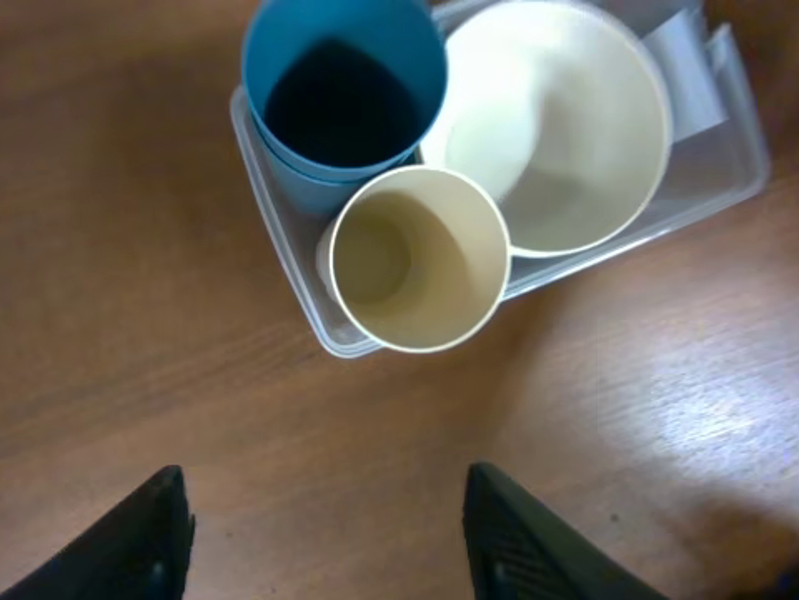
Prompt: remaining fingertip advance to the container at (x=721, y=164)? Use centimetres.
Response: 30.4 centimetres

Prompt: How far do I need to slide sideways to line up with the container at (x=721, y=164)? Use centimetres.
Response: 26.9 centimetres right

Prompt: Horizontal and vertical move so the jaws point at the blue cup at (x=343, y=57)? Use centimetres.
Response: 0.7 centimetres right / 6.2 centimetres up

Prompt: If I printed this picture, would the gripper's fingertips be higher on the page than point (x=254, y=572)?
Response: yes

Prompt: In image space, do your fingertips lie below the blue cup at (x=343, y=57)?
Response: yes

